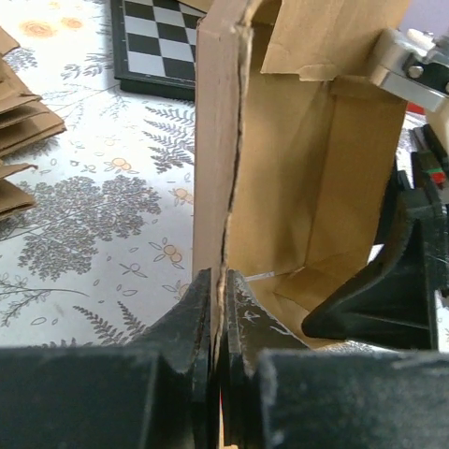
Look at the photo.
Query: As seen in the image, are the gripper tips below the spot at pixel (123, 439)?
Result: No.
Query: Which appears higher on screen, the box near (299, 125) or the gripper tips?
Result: In the photo, the box near (299, 125) appears higher than the gripper tips.
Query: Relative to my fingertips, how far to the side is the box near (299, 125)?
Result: Looks like 4.9 centimetres right.
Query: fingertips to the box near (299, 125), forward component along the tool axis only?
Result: Looks like 13.9 centimetres.
